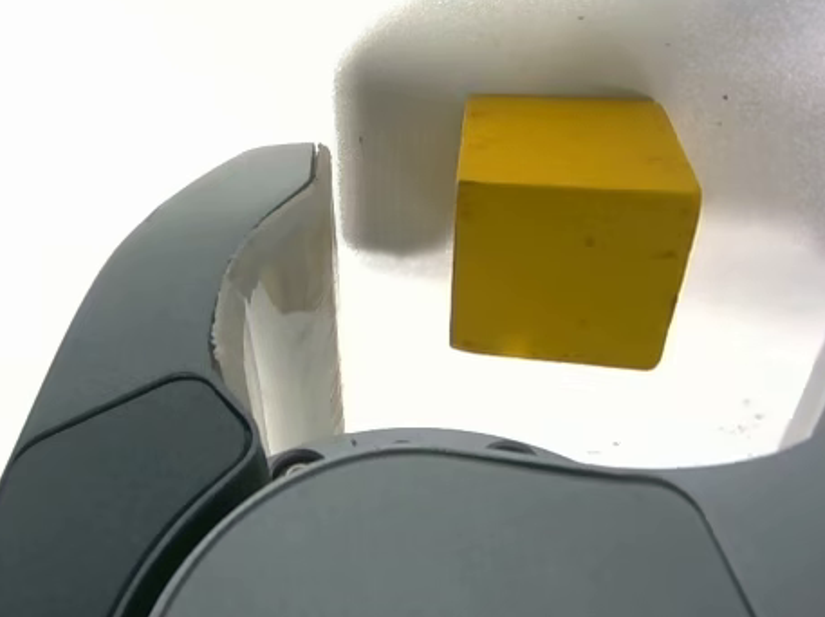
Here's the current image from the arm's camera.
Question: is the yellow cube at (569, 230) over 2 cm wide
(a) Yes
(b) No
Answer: (a) Yes

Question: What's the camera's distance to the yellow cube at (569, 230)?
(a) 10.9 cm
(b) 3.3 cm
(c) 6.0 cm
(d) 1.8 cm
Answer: (a) 10.9 cm

